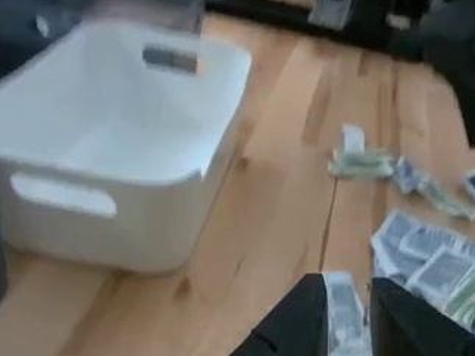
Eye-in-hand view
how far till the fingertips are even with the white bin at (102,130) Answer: 338 mm
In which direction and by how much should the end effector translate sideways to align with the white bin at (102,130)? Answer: Left 202 mm
